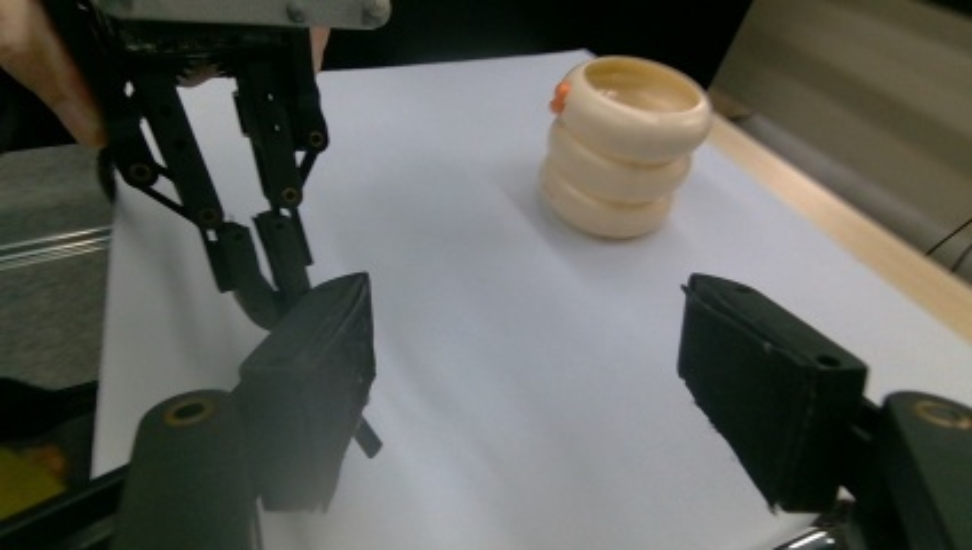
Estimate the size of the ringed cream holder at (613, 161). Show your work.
Real size ≈ 12.9 cm
Edges: (575, 226), (657, 62)
Size in the image = √((657 - 575)² + (226 - 62)²) = 183 px
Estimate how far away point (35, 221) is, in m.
1.216
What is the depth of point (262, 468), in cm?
7.1
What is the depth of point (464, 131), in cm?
44.8
